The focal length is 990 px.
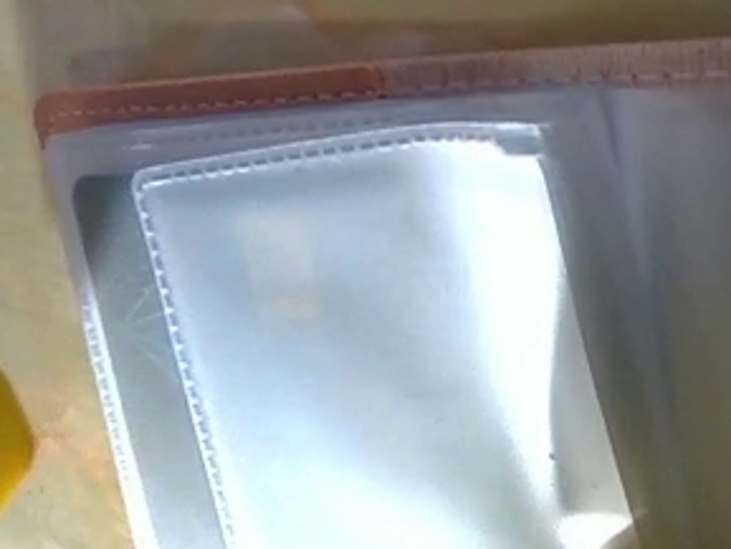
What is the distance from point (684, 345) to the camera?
80mm

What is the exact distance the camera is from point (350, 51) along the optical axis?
102 mm

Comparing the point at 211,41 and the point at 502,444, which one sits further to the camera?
the point at 211,41

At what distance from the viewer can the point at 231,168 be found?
4.25 inches

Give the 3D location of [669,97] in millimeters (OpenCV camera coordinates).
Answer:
(24, -14, 76)

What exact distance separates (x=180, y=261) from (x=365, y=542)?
39 mm

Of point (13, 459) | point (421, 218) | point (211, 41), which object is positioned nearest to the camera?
point (421, 218)

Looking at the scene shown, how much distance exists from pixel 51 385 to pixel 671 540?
112mm

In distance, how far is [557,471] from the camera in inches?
3.62

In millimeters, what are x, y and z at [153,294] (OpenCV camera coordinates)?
(-25, 2, 121)

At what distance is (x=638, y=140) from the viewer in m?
0.078

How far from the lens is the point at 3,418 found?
0.140m

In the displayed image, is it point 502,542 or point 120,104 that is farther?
point 120,104

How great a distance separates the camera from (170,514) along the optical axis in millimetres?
132

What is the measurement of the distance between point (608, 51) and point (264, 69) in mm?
44

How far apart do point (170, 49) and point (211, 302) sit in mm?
31

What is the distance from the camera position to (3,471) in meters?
0.139
